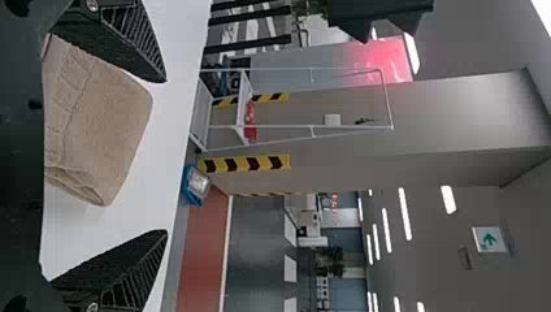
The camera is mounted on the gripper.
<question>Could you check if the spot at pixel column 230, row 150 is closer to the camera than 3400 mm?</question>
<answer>Yes</answer>
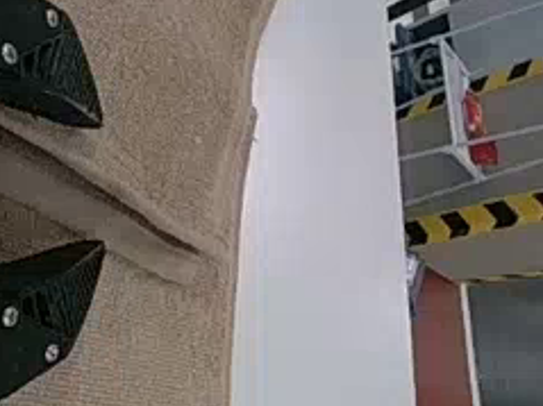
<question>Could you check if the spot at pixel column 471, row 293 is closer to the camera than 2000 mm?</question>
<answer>No</answer>
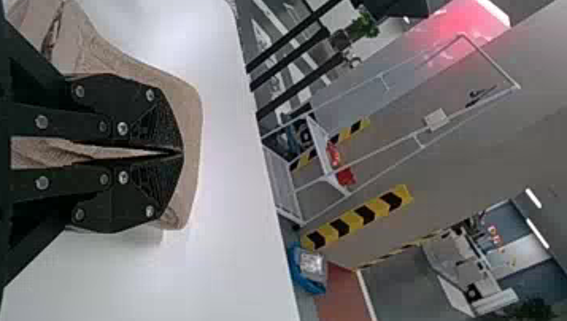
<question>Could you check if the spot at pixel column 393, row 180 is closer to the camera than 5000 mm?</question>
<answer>Yes</answer>
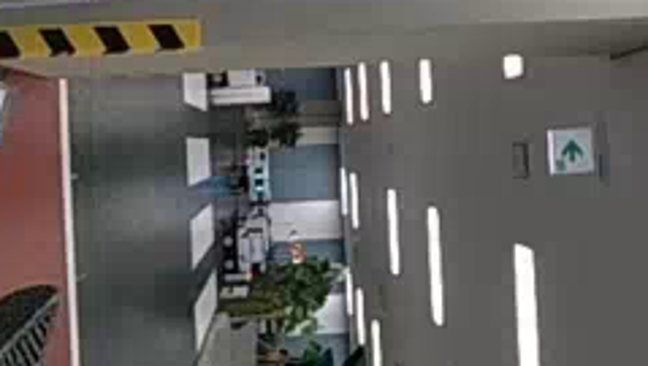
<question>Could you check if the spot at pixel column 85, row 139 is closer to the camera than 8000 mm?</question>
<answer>Yes</answer>
